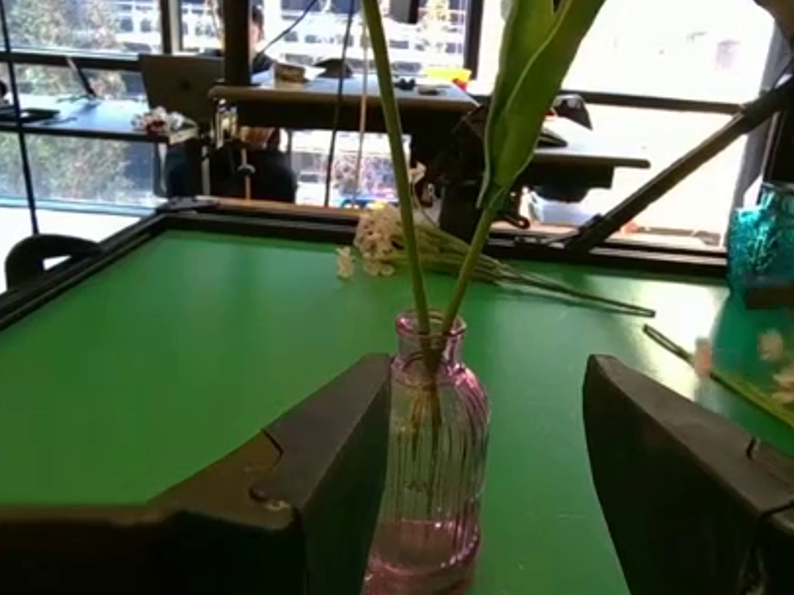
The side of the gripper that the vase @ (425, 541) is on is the left.
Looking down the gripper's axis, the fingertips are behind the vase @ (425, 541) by 111 millimeters.
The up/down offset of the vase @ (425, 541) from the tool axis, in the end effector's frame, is 139 millimeters down.
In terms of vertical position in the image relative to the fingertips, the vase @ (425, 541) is further down.
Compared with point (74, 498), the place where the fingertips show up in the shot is higher.
